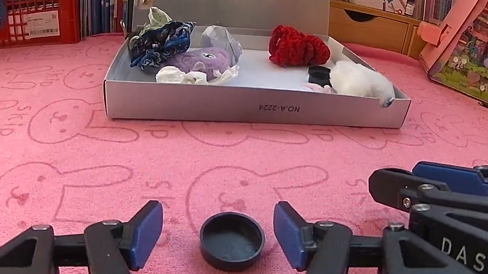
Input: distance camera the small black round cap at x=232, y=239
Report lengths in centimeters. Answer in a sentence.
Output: In this image, the depth of the small black round cap at x=232, y=239 is roughly 16.4 cm.
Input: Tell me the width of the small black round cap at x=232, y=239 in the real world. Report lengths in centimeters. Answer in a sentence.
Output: A grasp on the small black round cap at x=232, y=239 requires a jaw opening of about 3.3 cm.
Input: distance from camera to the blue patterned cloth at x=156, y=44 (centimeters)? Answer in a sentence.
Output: From the lens, the blue patterned cloth at x=156, y=44 is about 29.2 cm away.
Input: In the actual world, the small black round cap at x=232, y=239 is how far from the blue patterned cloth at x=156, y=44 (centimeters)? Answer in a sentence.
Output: The distance of the small black round cap at x=232, y=239 from the blue patterned cloth at x=156, y=44 is about 20.2 cm.
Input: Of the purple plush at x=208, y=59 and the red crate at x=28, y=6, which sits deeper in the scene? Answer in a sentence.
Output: For the purple plush at x=208, y=59 versus the red crate at x=28, y=6, the deeper object is the red crate.
